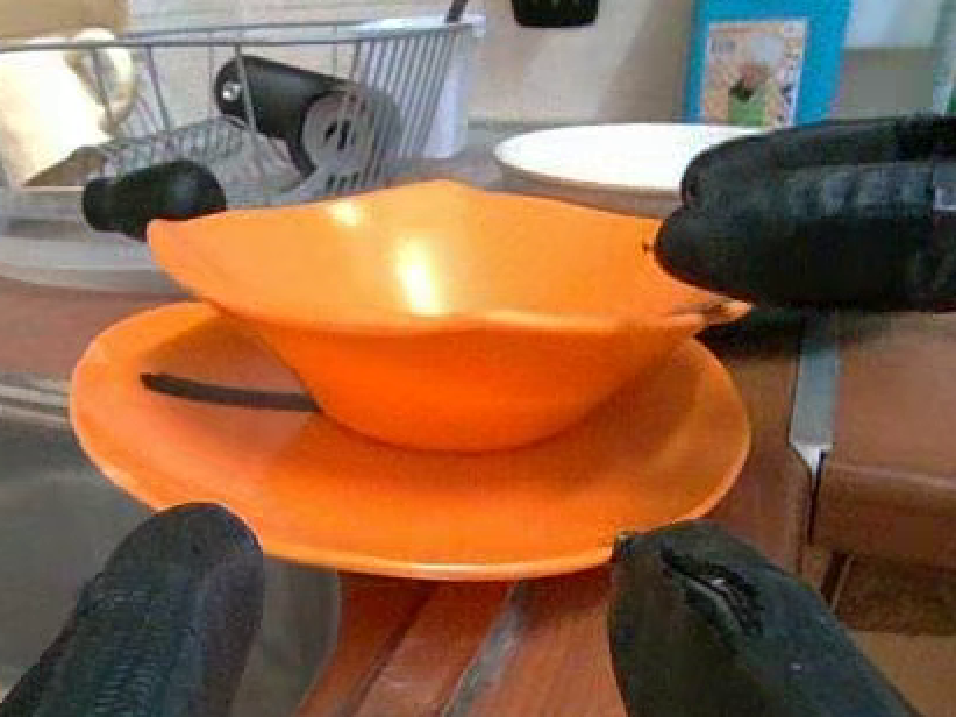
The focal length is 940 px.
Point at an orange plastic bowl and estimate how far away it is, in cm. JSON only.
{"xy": [501, 292], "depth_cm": 36.7}
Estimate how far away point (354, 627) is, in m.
0.23
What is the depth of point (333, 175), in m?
0.61
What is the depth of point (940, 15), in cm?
62.1
